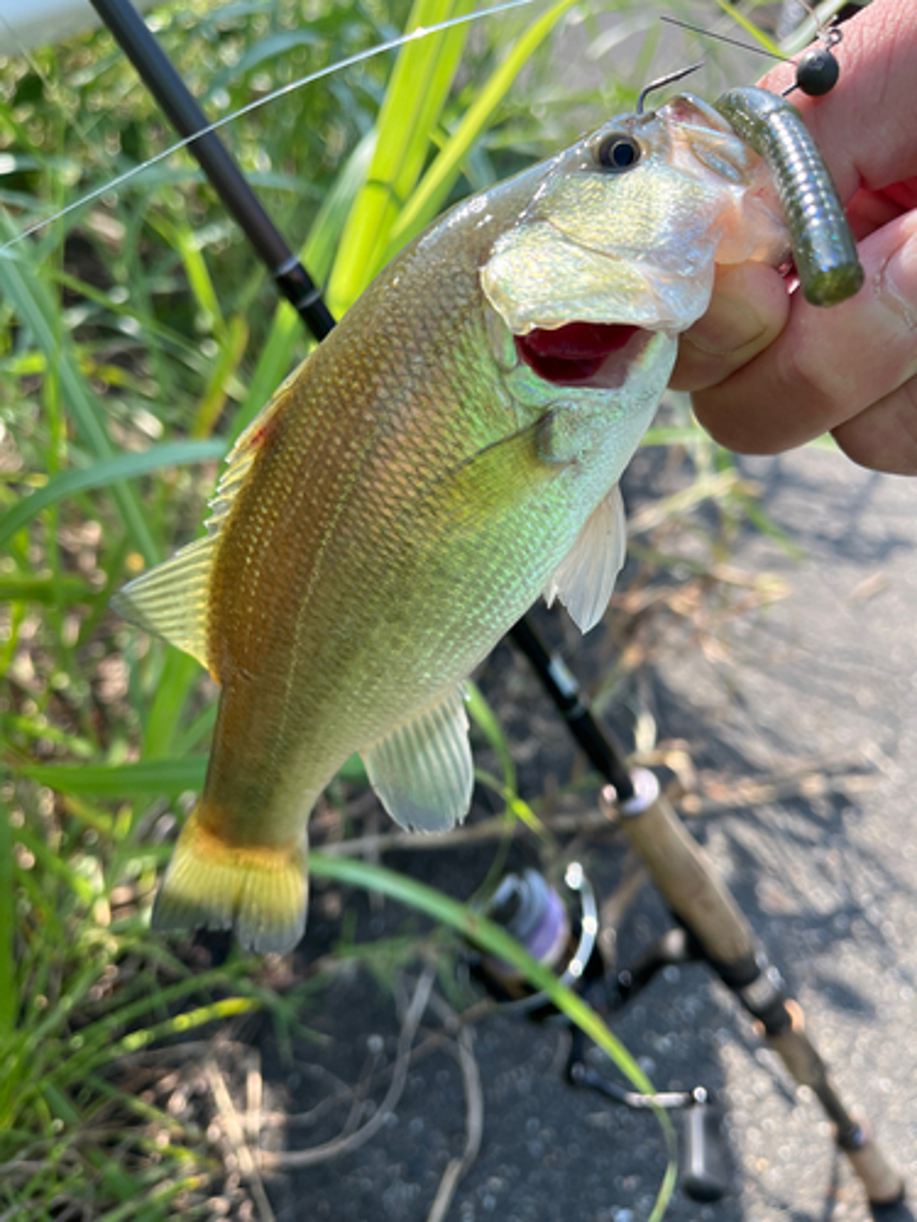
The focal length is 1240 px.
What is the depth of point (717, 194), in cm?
22.3
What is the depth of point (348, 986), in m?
0.44
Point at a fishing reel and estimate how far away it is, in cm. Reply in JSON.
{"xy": [607, 993], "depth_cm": 38.9}
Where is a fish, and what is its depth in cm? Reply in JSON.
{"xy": [438, 492], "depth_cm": 23.2}
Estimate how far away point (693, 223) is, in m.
0.22
